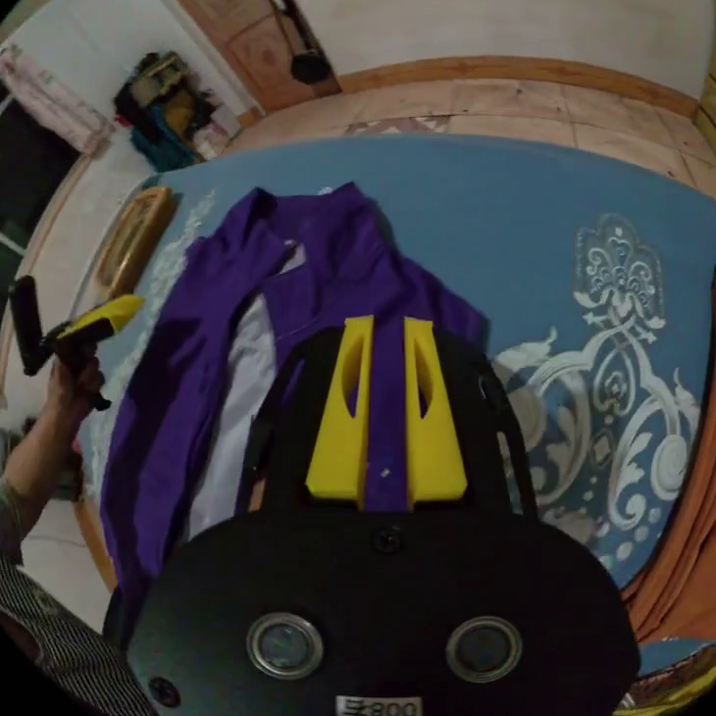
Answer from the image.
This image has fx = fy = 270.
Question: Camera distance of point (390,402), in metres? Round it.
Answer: Looks like 0.23 m.

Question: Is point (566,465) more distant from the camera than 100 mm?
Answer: yes

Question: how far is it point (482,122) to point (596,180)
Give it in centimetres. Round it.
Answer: 113 cm

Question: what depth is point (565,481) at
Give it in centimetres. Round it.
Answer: 17 cm, roughly.

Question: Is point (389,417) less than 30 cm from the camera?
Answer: yes

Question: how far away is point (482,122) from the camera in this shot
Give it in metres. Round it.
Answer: Around 0.86 m.

